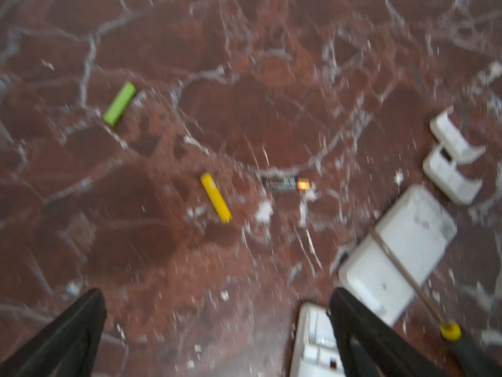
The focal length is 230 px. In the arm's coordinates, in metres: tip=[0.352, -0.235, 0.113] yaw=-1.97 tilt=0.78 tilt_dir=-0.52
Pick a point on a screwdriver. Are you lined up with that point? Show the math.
Screwdriver: at (476, 363)
Spot straight below the gripper: (199, 275)
Offset right in the picture ≈ 0.228 m
Offset up in the picture ≈ -0.064 m
Picture right, in the arm's axes = (cos(yaw), sin(yaw)) = (cos(-1.97), sin(-1.97)) = (-0.389, -0.921)
Picture up, in the arm's axes = (-sin(yaw), cos(yaw)) = (0.921, -0.389)
Move = offset right × picture right + offset up × picture up = 0.228 × (-0.389, -0.921) + (-0.064) × (0.921, -0.389) = (-0.148, -0.185) m
Target = tip + move = (0.352, -0.235) + (-0.148, -0.185) = (0.204, -0.420) m
Distance to move = √((-0.148)² + (-0.185)²) = 0.237 m
Lined up (within 0.02 m)? 0.237 ≥ 0.02, so no
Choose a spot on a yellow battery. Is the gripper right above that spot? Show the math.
Yellow battery: at (208, 183)
Spot straight below the gripper: (199, 275)
Offset right in the picture ≈ 0.006 m
Offset up in the picture ≈ 0.075 m
Picture right, in the arm's axes = (cos(yaw), sin(yaw)) = (cos(-1.97), sin(-1.97)) = (-0.389, -0.921)
Picture up, in the arm's axes = (-sin(yaw), cos(yaw)) = (0.921, -0.389)
Move = offset right × picture right + offset up × picture up = 0.006 × (-0.389, -0.921) + 0.075 × (0.921, -0.389) = (0.067, -0.035) m
Target = tip + move = (0.352, -0.235) + (0.067, -0.035) = (0.419, -0.270) m
Distance to move = √(0.067² + (-0.035)²) = 0.076 m
Lined up (within 0.02 m)? 0.076 ≥ 0.02, so no
